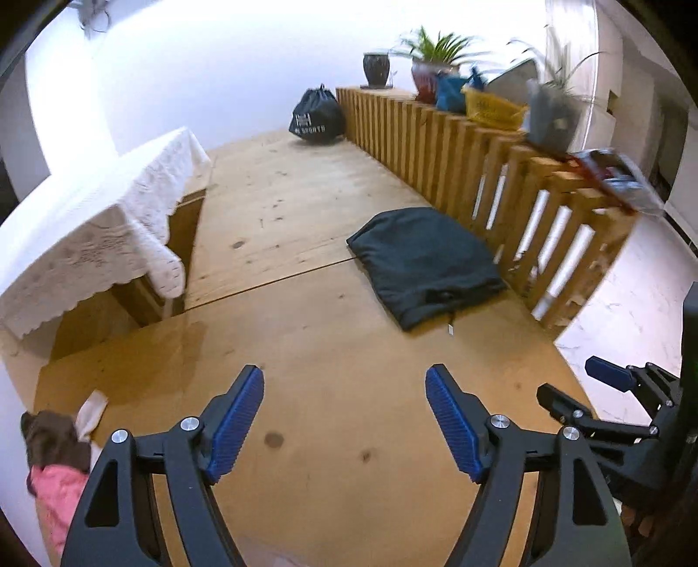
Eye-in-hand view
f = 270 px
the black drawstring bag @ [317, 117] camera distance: 0.94 metres
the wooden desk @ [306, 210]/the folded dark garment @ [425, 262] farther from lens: the wooden desk
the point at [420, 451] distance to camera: 0.29 metres
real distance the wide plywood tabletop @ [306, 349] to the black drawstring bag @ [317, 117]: 0.98 metres
